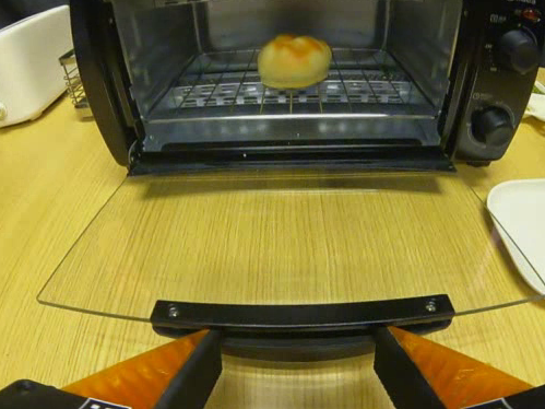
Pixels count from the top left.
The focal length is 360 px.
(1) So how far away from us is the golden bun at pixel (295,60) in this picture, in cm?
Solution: Estimated at 26.4 centimeters.
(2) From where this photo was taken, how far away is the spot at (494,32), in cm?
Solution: That's 15.9 centimeters.
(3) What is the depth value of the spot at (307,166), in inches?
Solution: Around 10.5 inches.
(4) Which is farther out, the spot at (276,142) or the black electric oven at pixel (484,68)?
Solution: It's the spot at (276,142).
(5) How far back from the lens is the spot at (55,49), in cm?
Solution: I'd estimate 40.6 centimeters.
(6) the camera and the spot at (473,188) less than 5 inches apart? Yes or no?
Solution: No.
